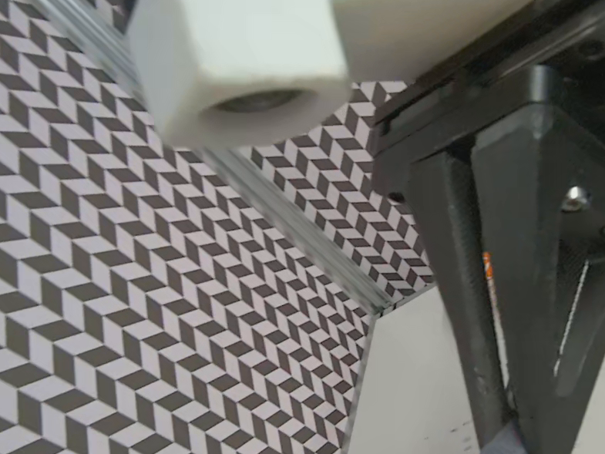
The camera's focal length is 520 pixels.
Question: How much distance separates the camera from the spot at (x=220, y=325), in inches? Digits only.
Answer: 25.1

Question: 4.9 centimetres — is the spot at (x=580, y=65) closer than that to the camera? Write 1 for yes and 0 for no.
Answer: 0

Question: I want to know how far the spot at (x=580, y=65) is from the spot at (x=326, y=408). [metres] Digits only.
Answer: 0.612

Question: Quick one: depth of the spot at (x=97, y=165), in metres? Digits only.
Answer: 0.640

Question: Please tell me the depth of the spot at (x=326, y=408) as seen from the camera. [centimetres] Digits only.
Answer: 67.1

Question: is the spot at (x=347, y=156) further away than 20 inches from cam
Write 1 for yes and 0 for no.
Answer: 1

